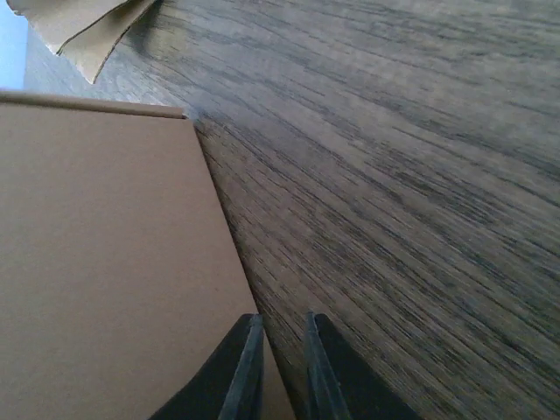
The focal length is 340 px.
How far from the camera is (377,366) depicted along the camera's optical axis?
0.278 ft

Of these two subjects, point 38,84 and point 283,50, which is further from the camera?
point 38,84

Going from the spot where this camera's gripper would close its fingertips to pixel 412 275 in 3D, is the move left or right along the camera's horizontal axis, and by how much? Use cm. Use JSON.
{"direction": "right", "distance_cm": 2.9}

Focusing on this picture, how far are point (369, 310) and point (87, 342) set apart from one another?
0.067 m

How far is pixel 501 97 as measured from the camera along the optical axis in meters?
0.066

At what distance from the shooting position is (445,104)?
7.4cm

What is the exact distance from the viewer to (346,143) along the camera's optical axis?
92 millimetres

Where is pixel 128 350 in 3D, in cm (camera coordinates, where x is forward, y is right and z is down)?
(7.8, -3.5, 3.3)

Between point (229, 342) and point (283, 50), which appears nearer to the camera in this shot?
point (229, 342)

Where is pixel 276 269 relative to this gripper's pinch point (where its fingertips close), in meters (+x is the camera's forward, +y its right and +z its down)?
(0.017, -0.002, -0.015)

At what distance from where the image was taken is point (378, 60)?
3.36 inches

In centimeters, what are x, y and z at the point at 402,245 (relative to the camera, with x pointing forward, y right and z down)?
(8.1, 2.9, 0.8)

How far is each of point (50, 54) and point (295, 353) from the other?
0.439 meters

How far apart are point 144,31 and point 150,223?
0.143 m

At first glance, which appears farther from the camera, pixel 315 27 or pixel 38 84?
pixel 38 84

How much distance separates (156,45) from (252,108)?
3.81 inches

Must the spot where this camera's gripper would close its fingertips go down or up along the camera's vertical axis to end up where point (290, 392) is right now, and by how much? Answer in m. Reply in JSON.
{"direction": "down", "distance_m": 0.023}

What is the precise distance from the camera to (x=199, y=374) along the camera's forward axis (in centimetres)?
6.2

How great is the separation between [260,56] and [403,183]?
71 millimetres

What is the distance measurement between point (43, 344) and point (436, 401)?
0.085 meters

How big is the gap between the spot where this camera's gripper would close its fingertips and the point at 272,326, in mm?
18

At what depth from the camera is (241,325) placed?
0.273 feet

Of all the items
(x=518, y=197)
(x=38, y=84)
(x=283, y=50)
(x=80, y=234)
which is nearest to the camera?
(x=518, y=197)

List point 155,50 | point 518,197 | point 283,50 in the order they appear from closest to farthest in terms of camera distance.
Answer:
point 518,197 → point 283,50 → point 155,50

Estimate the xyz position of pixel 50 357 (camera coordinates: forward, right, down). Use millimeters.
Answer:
(69, -47, 30)

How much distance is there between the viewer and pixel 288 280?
108 millimetres

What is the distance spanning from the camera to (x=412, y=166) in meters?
0.079
